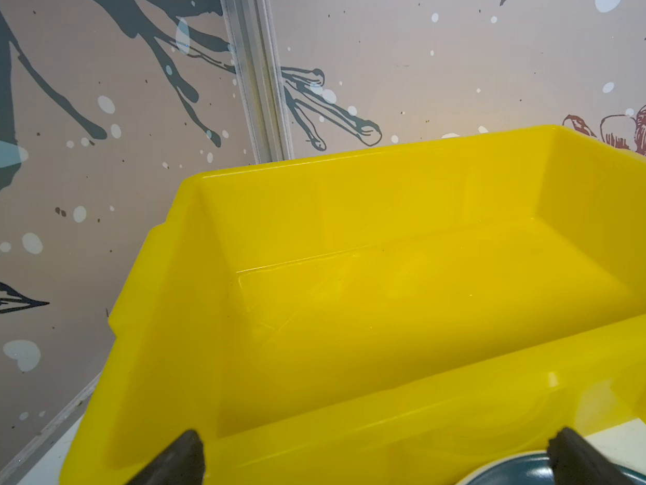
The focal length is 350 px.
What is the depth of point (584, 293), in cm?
29.4
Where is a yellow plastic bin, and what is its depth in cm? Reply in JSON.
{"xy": [378, 312], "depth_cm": 28.5}
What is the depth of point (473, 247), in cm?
35.0
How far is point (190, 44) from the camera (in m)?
0.373
